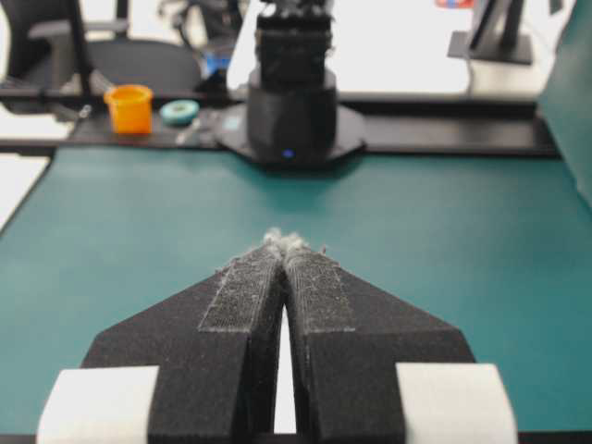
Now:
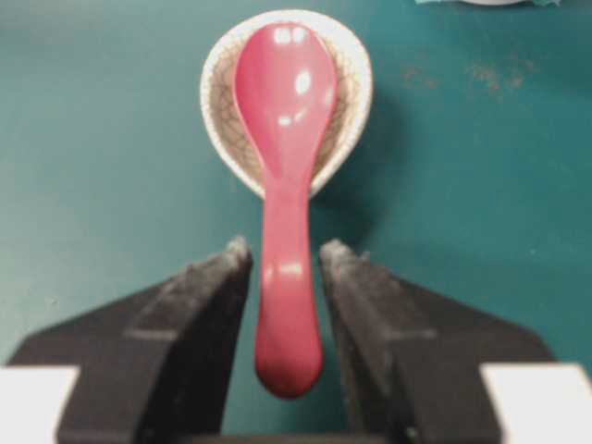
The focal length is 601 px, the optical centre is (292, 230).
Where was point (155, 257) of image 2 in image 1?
out of view
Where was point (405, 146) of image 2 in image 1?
out of view
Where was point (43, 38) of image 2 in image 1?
out of view
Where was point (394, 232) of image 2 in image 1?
out of view
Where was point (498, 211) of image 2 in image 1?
out of view
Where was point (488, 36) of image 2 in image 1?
out of view
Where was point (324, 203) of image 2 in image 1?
out of view
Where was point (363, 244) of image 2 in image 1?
out of view
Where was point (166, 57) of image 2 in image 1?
out of view
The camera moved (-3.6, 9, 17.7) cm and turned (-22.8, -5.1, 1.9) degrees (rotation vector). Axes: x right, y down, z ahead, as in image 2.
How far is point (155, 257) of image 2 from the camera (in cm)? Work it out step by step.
Same point in image 1: out of view, so can't triangulate
Estimated depth ≈ 22.2 cm
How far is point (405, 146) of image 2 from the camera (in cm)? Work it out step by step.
Same point in image 1: out of view, so can't triangulate
Estimated depth ≈ 24.5 cm
